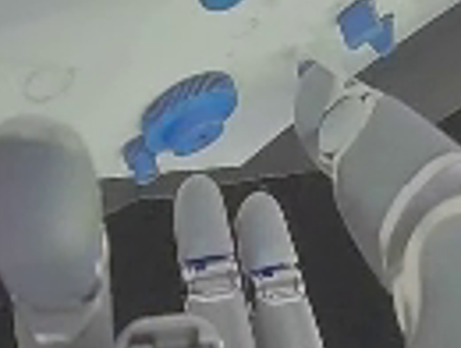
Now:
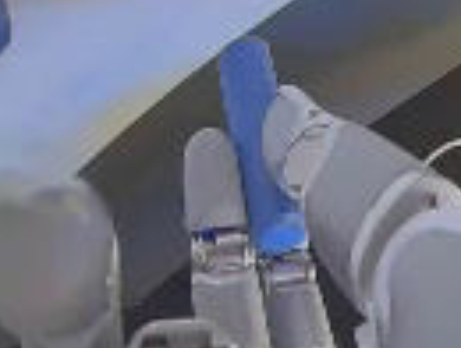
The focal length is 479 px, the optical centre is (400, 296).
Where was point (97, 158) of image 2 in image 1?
[436, 18]
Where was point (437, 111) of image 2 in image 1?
out of view
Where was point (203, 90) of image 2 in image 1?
out of view
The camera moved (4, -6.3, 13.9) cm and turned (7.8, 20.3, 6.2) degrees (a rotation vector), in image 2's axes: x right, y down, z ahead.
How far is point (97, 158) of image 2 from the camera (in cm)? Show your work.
Same point in image 1: (436, 18)
Lens distortion: too large to triangulate
Depth ≈ 21.0 cm
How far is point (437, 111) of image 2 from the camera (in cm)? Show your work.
Same point in image 1: out of view, so can't triangulate
Depth ≈ 62.3 cm
